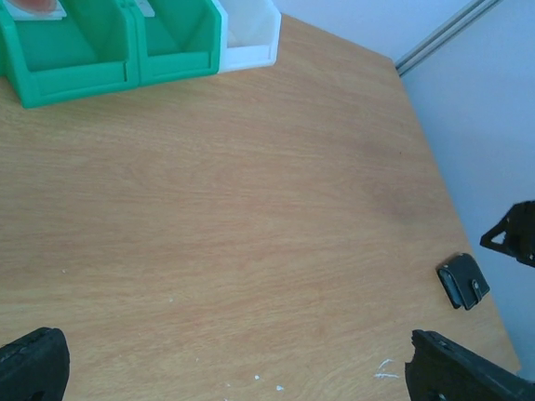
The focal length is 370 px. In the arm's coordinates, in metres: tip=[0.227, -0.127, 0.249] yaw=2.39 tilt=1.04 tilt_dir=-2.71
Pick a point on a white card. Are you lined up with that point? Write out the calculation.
White card: at (23, 14)
Spot straight below the gripper: (68, 383)
Error right in the image ≈ -0.118 m
Error up in the image ≈ 0.344 m
Image right, in the arm's axes = (cos(yaw), sin(yaw)) = (cos(2.39), sin(2.39)) = (-0.731, 0.683)
Image up, in the arm's axes = (-sin(yaw), cos(yaw)) = (-0.683, -0.731)
Move = error right × image right + error up × image up = -0.118 × (-0.731, 0.683) + 0.344 × (-0.683, -0.731) = (-0.149, -0.332) m
Goal = tip + move = (0.227, -0.127) + (-0.149, -0.332) = (0.078, -0.459) m
Distance to move = √((-0.149)² + (-0.332)²) = 0.364 m
Lined up (within 0.02 m)? 0.364 ≥ 0.02, so no
